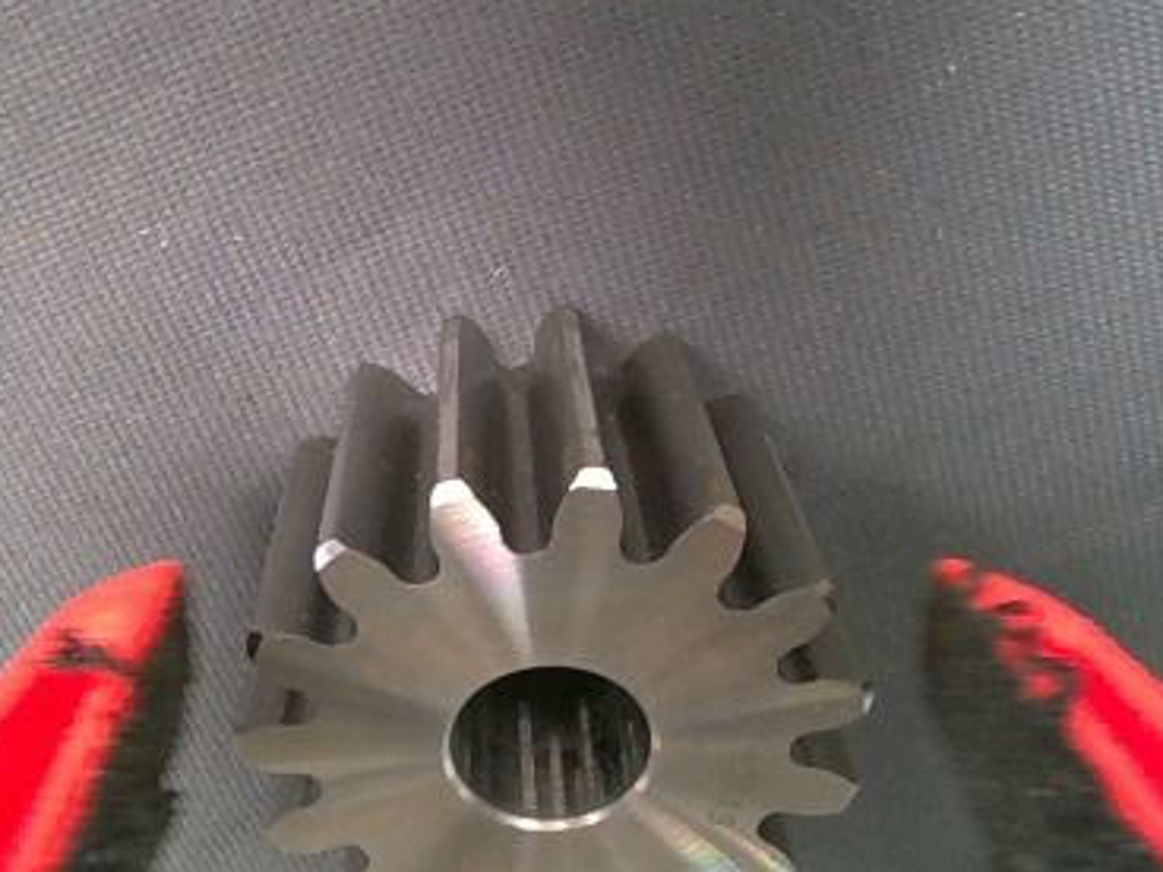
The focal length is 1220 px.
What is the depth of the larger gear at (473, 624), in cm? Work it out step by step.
Real size ≈ 4.1 cm
Edges: (263, 596), (830, 673)
Size in the image = √((830 − 263)² + (673 − 596)²) = 572 px
Distance = focal length × real size / size in the image = 1220 × 4.1 / 572 = 8.7 cm
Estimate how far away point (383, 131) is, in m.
0.103
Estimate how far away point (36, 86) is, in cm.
10.1
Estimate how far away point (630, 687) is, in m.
0.086
